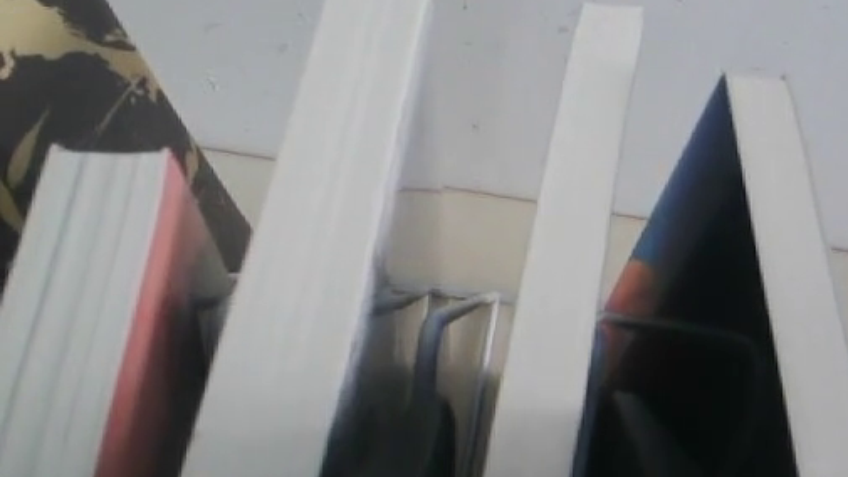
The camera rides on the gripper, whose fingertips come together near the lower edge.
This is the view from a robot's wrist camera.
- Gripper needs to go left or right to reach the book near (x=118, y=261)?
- Left
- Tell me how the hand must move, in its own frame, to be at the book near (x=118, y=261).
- Left by 5.7 cm, then up by 2.8 cm, then forward by 0.7 cm
